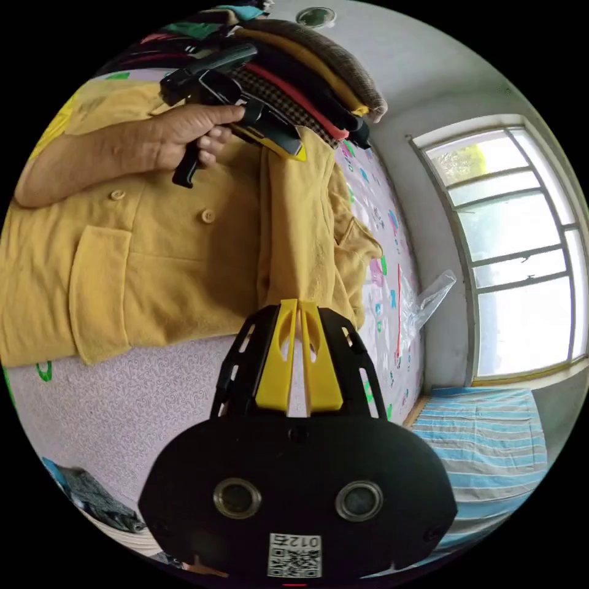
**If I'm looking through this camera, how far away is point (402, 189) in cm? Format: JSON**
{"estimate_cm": 169.4}

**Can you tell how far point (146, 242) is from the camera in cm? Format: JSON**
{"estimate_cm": 19.3}

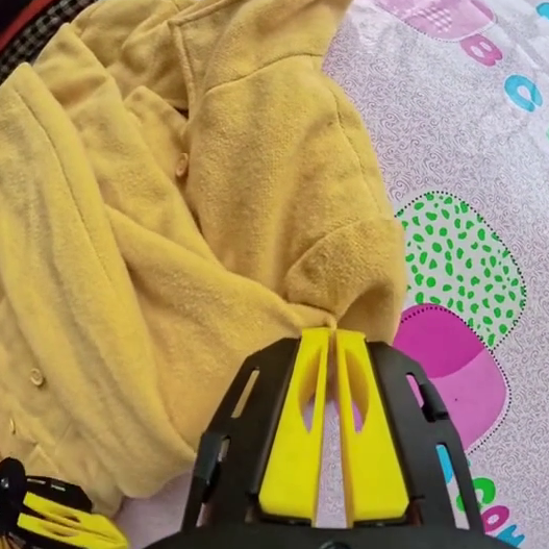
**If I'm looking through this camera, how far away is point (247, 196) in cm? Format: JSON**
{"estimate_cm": 23.4}

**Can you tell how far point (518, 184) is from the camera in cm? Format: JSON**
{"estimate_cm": 23.6}

